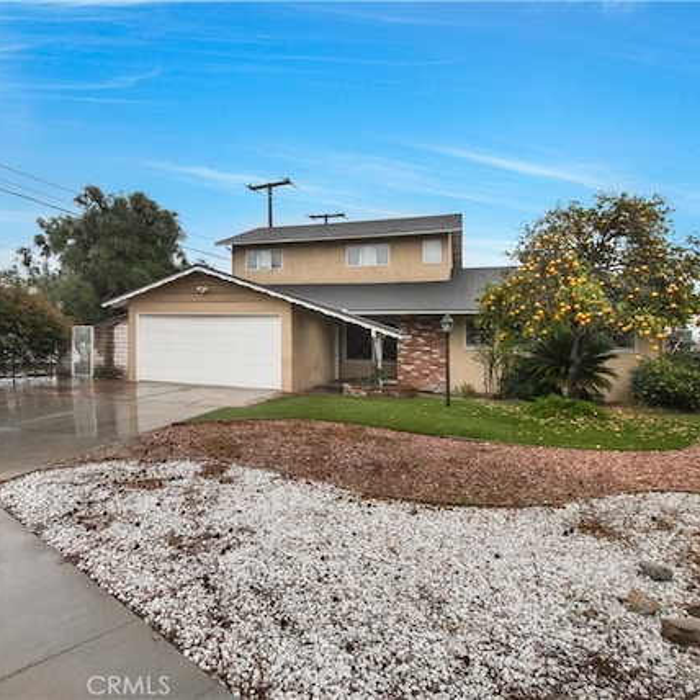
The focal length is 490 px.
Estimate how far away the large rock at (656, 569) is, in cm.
344.3
